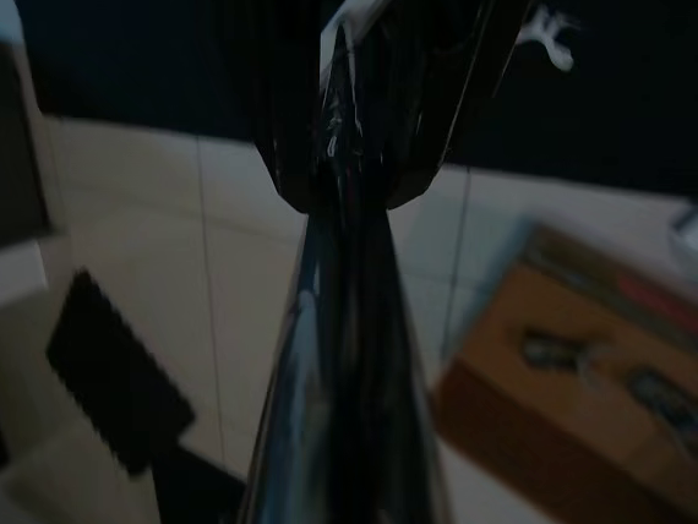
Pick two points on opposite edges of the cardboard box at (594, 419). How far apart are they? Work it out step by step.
True size ≈ 29.1 cm
Endpoints: (542, 507), (670, 294)
Apparent size = √((670 - 542)² + (507 - 294)²) = 249 px
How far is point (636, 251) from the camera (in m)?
0.572
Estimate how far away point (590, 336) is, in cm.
61.0
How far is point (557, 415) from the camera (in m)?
0.669
